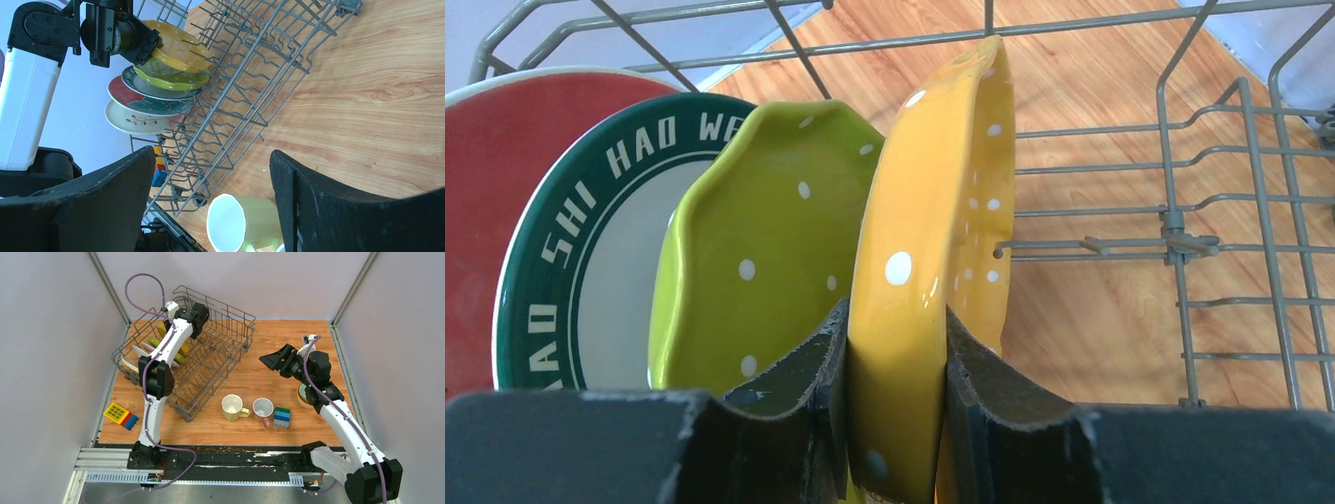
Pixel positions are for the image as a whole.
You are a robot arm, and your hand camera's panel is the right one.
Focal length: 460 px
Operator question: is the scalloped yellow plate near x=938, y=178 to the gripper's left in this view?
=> No
